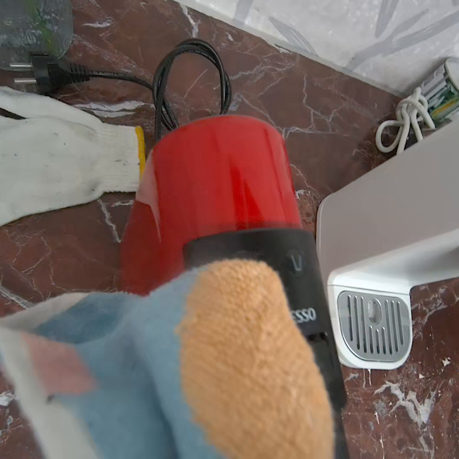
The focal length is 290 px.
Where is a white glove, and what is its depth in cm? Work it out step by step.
Pixel: (14, 166)
Edges: (4, 86), (37, 213)
Apparent size = √((37 − 4)² + (213 − 86)²) = 131 px
Real size ≈ 12.8 cm
Distance from the camera = focal length × real size / apparent size = 290 × 12.8 / 131 = 28.3 cm
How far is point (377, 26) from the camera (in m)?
0.441
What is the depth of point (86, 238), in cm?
29.2
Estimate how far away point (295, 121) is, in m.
0.414
